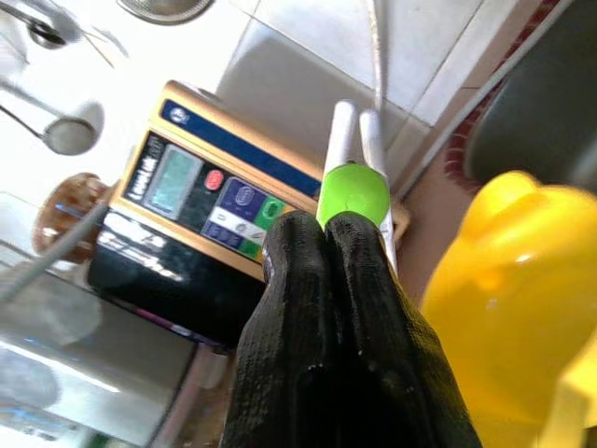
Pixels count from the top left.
(1) Between the spot at x=72, y=411 and the spot at x=487, y=282, what's closest to the camera?
A: the spot at x=72, y=411
B: the spot at x=487, y=282
Solution: B: the spot at x=487, y=282
(2) In the actual world, the spot at x=201, y=434 is how far from the spot at x=115, y=257?
A: 28.2 centimetres
B: 19.7 centimetres
Solution: B: 19.7 centimetres
(3) Is the spot at x=229, y=68 farther from the camera than the spot at x=501, y=140?
A: No
B: Yes
Solution: B: Yes
(4) How much distance separates the camera from the spot at x=201, y=434?
A: 34.4 centimetres
B: 17.1 centimetres
C: 69.0 centimetres
Solution: A: 34.4 centimetres
(5) what depth is the spot at x=505, y=26 at
A: 24.5 centimetres
B: 155.5 centimetres
C: 84.0 centimetres
D: 45.4 centimetres
Solution: D: 45.4 centimetres
(6) If you stretched a string from the spot at x=501, y=140 straight to the spot at x=72, y=411, how long would it be?
A: 77.0 centimetres
B: 113.7 centimetres
C: 52.1 centimetres
D: 168.0 centimetres
Solution: C: 52.1 centimetres
